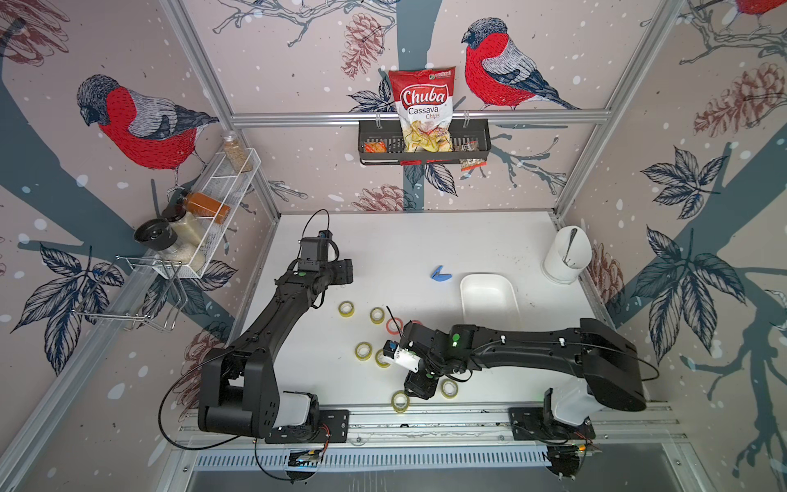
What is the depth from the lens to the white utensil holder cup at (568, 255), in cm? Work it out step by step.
True size ≈ 19.3 cm
Edges: (555, 282), (582, 228)
Apparent size = √((582 − 555)² + (282 − 228)²) = 60 px
Focal length ≈ 300 px
Distance from the camera = focal length × true size / apparent size = 300 × 19.3 / 60 = 96.5 cm
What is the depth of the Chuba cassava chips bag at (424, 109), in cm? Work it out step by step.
True size ≈ 16.3 cm
Edges: (395, 109), (453, 109)
Apparent size = 453 − 395 = 58 px
Distance from the camera = focal length × true size / apparent size = 300 × 16.3 / 58 = 84.3 cm
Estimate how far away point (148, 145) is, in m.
0.68
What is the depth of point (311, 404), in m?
0.66
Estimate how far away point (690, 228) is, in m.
0.71
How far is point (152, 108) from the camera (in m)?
0.69
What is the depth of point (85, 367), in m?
0.50
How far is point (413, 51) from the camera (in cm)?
83.8
